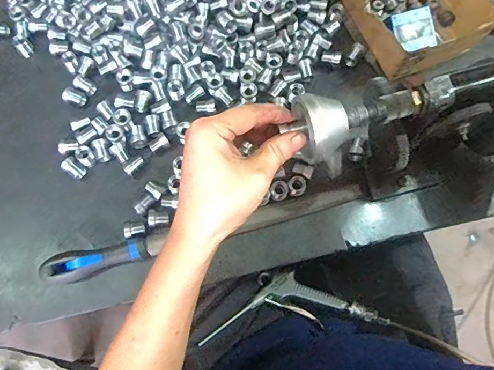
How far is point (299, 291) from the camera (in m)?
0.539
